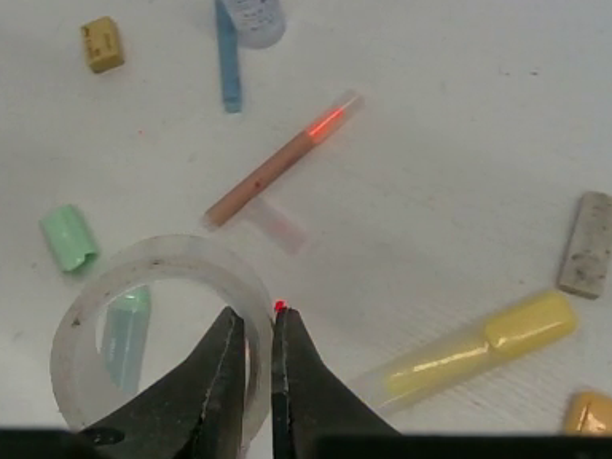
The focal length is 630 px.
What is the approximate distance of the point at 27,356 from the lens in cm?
36.3

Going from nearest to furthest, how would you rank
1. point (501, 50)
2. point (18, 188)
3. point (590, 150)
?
point (590, 150) → point (501, 50) → point (18, 188)

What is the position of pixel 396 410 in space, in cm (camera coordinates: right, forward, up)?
(4.6, 31.8, -9.3)

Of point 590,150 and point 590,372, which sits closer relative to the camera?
point 590,372

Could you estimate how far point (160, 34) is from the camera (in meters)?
0.42

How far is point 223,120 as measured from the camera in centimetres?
39.3

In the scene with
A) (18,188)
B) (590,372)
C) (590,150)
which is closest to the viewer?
(590,372)

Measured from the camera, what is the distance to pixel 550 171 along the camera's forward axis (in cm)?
34.8

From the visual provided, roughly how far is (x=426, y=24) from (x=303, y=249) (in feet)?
0.53

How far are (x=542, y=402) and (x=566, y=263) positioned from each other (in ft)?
0.23

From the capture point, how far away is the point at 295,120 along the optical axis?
0.39 m

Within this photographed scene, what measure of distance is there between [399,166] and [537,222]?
0.08 metres

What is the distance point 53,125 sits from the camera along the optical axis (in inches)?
16.29

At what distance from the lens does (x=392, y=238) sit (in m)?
0.35

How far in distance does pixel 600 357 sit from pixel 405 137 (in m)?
0.16

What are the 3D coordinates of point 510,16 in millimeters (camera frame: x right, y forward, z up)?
(123, 383, 128)

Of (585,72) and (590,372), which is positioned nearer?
(590,372)

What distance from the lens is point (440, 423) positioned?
12.40 inches

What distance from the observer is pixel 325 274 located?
0.35 metres

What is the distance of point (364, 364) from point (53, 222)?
203 millimetres

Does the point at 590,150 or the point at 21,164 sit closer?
the point at 590,150

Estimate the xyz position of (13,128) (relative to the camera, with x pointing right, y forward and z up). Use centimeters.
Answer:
(-19.8, 41.9, 6.9)

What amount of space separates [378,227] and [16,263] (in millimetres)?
225
